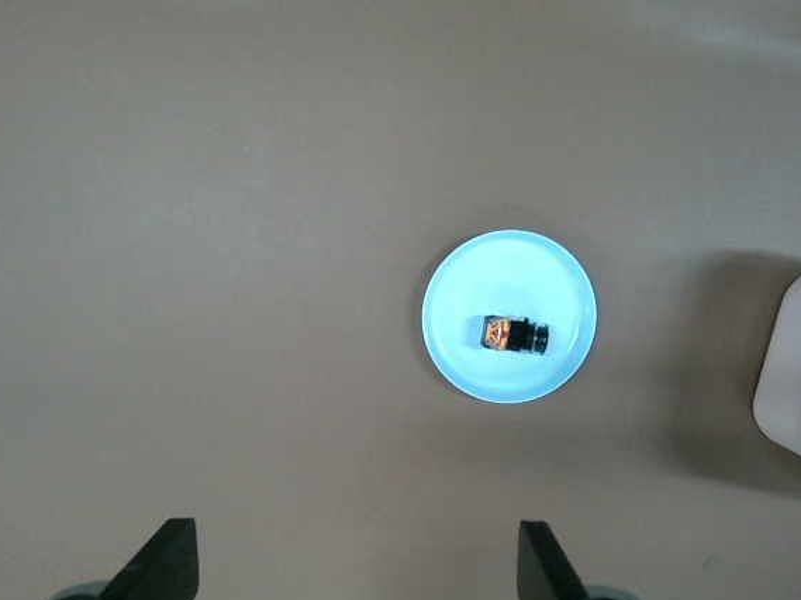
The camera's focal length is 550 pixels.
Input: If the end effector should aim straight at the switch at pixel column 511, row 333, what in-plane move is needed? No need to be exact. Tell me briefly.
Output: You'd go 13 cm to the right and 4 cm up.
Input: How far forward, along the gripper's axis, is the switch at pixel column 511, row 333 from the tips of the jaws? No need to be exact. Tell me briefly.
Output: Roughly 41 cm.
